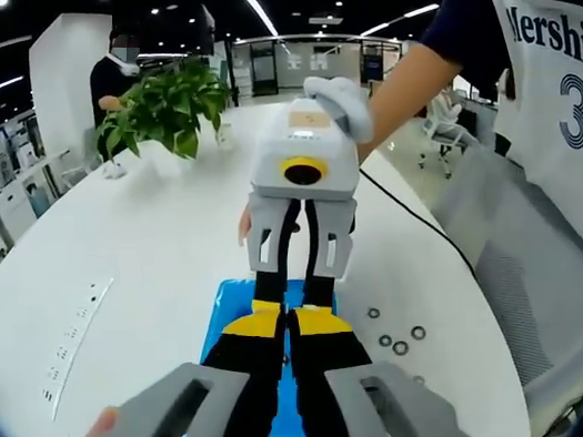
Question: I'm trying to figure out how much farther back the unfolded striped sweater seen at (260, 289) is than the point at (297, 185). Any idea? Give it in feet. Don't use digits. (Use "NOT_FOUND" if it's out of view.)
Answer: NOT_FOUND

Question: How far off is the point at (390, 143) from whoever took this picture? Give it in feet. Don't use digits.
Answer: Ten feet

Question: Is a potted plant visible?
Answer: Yes

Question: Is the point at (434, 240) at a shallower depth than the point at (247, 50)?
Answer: Yes

